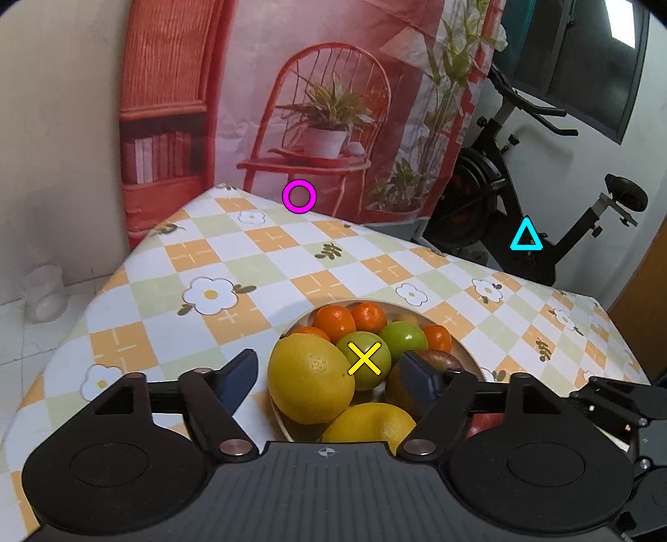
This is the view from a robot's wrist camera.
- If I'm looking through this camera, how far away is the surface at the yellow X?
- 0.220m
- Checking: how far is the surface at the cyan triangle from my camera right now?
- 0.998m
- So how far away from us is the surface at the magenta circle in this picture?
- 0.871m
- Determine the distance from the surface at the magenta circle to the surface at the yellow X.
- 0.724m
